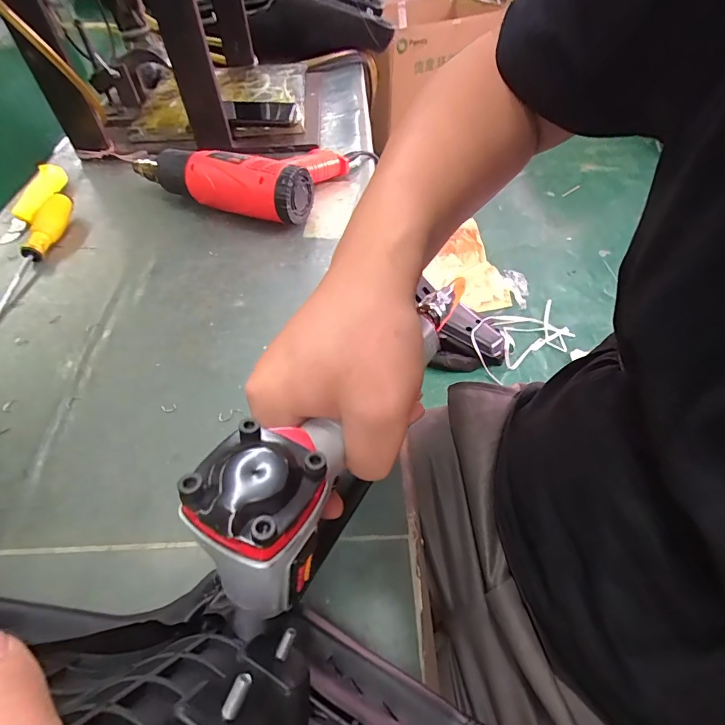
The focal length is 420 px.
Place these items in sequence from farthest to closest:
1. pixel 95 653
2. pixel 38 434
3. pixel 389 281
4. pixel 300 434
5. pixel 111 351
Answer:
pixel 111 351 → pixel 38 434 → pixel 95 653 → pixel 389 281 → pixel 300 434

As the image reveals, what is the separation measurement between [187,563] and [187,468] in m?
0.08

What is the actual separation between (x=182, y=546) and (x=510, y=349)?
121.0cm

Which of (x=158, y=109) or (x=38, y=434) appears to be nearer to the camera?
(x=38, y=434)

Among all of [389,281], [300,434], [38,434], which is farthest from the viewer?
[38,434]

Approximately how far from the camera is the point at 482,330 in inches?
51.56

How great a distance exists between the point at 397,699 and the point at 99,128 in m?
0.79

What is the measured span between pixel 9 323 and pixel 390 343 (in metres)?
0.47

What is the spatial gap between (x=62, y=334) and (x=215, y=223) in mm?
232

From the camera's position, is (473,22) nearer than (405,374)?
No

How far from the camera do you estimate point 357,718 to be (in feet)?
0.69

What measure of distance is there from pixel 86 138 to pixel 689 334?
2.638ft

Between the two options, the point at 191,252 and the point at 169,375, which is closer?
the point at 169,375

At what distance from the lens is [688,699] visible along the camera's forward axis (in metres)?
0.24

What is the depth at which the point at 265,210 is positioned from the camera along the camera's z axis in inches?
20.73

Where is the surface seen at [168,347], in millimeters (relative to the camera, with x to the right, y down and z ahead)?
(-196, -15, 420)

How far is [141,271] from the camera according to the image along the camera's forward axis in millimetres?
493

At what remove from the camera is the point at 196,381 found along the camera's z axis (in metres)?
0.39

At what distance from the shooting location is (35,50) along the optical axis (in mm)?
520

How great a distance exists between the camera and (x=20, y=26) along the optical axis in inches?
19.28

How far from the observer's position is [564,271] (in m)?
1.62

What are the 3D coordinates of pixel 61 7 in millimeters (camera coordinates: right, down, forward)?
(-928, -1094, 1280)

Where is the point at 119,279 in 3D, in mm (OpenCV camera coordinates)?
(-285, -97, 487)
